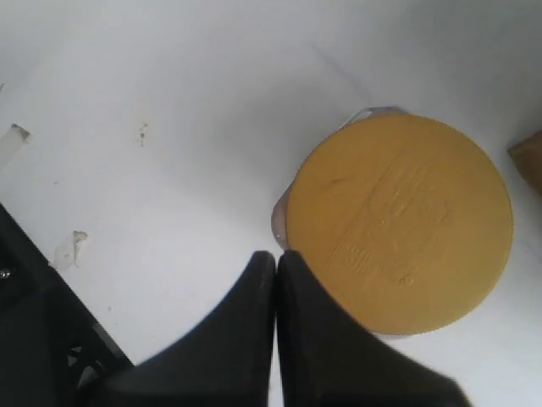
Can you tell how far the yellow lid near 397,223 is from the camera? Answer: 0.176 m
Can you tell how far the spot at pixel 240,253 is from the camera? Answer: 0.353 m
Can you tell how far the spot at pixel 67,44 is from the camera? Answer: 0.386 m
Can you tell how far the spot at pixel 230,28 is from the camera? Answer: 0.361 m
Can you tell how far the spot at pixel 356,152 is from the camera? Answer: 0.180 m
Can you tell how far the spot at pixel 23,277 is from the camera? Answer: 0.370 m
